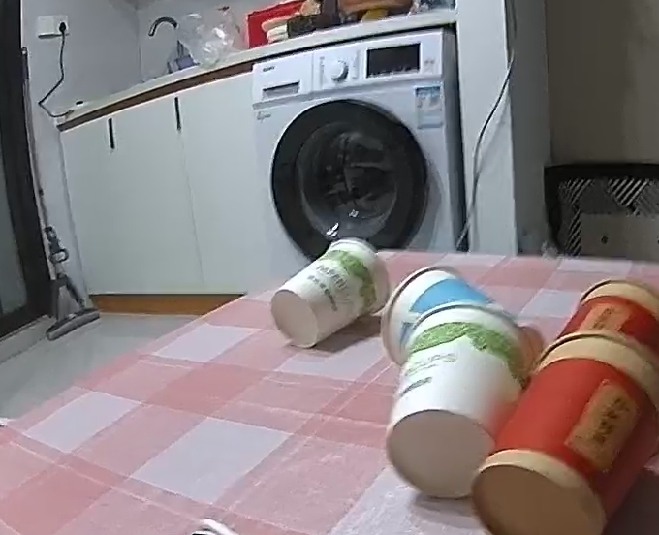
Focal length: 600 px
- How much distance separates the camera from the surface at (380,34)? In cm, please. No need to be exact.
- Its depth is about 157 cm.
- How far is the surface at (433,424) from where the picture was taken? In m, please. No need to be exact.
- Its depth is about 0.25 m.
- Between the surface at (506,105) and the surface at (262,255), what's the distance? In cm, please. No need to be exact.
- Somewhere around 93 cm.
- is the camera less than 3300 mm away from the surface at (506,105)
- Yes.
